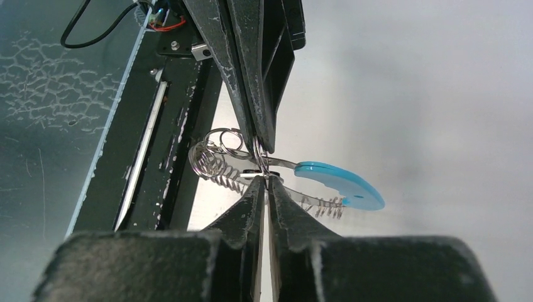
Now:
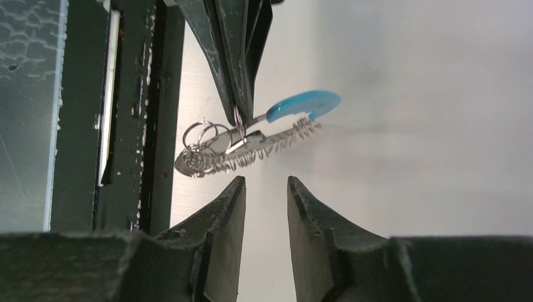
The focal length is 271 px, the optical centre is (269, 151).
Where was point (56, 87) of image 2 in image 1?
[101, 140]
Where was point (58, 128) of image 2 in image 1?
[93, 175]
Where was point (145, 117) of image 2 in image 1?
[170, 171]
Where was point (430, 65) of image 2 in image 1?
[454, 138]
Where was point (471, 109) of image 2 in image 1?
[507, 185]
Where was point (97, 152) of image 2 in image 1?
[120, 201]
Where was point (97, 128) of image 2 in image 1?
[125, 178]
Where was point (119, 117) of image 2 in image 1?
[147, 170]
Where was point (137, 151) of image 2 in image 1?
[157, 203]
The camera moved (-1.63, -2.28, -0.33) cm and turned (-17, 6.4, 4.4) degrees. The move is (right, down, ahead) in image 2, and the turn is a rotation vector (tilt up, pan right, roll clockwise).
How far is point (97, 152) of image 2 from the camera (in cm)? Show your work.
Match in image 1: (120, 201)
Lens distortion: small
Corrected for the turn = (120, 201) rotated by (17, -6.4, -4.4) degrees = (82, 134)
Shift in y = 134 − 152 = -18 px
Pixels from centre = 134 − 151 = -17 px
Depth = (focal length × move down − pixels from centre × move ahead) / shift = (271 × (-2.28) − (-17) × (-0.33)) / (-18) = (-617.88 − 5.61) / (-18) = -623.49 / (-18) = 34.6 cm
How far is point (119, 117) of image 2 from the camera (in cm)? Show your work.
Match in image 1: (147, 170)
Lens distortion: small
Corrected for the turn = (147, 170) rotated by (17, -6.4, -4.4) degrees = (104, 99)
Shift in y = 99 − 117 = -18 px
Pixels from centre = 99 − 151 = -52 px
Depth = (focal length × move down − pixels from centre × move ahead) / shift = (271 × (-2.28) − (-52) × (-0.33)) / (-18) = (-617.88 − 17.16) / (-18) = -635.04 / (-18) = 35.3 cm
